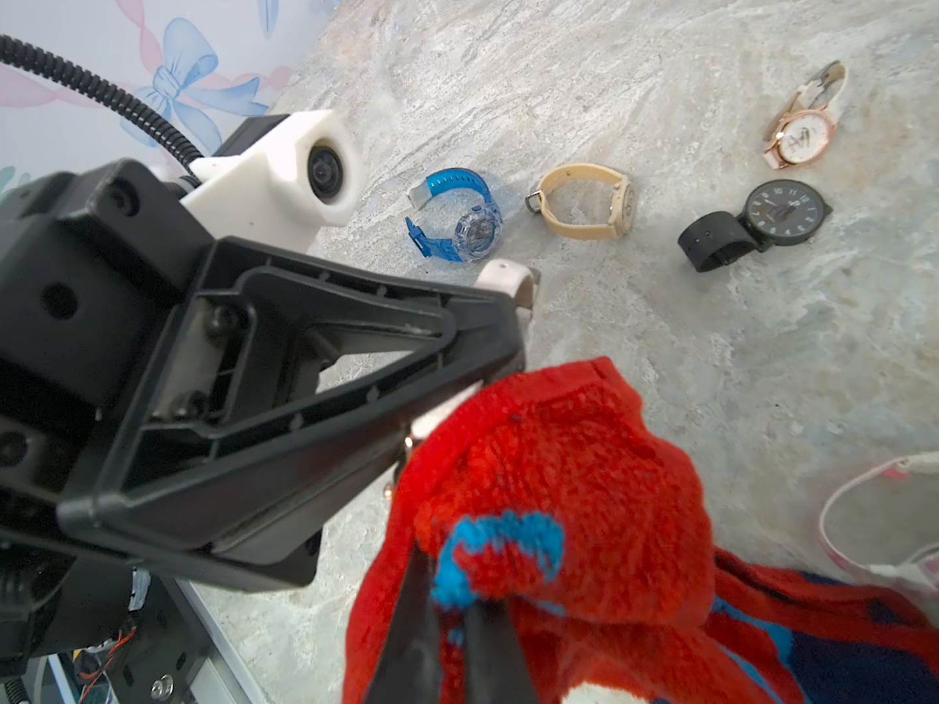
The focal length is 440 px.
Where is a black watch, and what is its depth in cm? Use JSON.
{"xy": [783, 213], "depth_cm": 26.0}
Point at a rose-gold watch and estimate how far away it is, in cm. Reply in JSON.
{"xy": [797, 137], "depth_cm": 26.6}
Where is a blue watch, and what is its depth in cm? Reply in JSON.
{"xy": [476, 233], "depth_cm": 32.3}
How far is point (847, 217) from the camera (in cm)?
25.5
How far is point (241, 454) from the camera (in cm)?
8.0
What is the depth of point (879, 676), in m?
0.17
